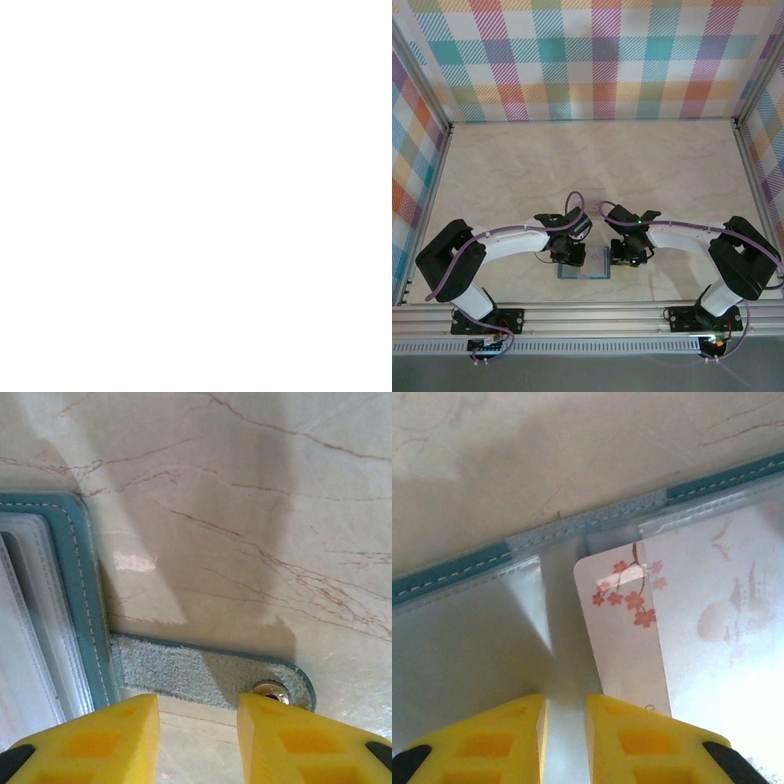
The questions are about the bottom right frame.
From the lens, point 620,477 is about 0.08 m away.
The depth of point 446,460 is 0.07 m.
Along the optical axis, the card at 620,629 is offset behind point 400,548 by 0.02 m.
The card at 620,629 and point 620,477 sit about 0.04 m from each other.
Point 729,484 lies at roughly 0.09 m from the camera.
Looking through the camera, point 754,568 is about 0.10 m away.
